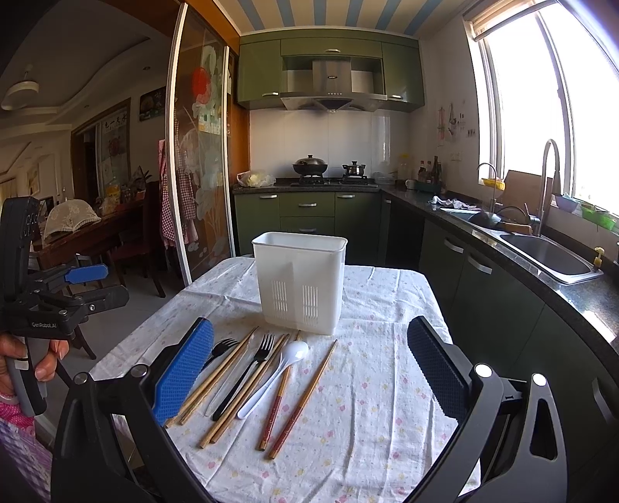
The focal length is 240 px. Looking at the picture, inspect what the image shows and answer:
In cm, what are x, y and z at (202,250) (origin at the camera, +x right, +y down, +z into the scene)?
(-70.4, -3.7, 150.1)

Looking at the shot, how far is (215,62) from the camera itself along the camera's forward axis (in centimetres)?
128.6

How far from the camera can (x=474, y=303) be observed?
639mm

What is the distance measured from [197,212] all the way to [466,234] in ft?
4.84

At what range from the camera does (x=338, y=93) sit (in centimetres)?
167.6

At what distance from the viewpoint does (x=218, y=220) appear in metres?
1.75

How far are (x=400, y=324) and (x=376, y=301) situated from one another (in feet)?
0.32

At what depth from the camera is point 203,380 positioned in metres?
0.29

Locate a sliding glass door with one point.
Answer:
[201,155]

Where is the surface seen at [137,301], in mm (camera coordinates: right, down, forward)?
(-1474, 402, 1664)

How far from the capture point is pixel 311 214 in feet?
6.54

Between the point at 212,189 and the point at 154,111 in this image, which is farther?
the point at 154,111

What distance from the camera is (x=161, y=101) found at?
2.05m

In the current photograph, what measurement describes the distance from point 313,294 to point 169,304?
0.34 m

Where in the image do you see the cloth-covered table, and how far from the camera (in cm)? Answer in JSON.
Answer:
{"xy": [387, 387], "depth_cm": 27.8}

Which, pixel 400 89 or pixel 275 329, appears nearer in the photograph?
pixel 275 329

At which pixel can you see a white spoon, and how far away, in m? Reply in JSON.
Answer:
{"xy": [282, 368], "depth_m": 0.316}

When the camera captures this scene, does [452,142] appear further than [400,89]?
No

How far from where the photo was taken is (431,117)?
1698mm

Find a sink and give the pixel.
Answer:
[549,255]

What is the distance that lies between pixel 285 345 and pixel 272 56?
7.704ft

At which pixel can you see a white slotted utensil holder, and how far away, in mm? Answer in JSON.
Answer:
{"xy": [301, 281], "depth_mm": 364}
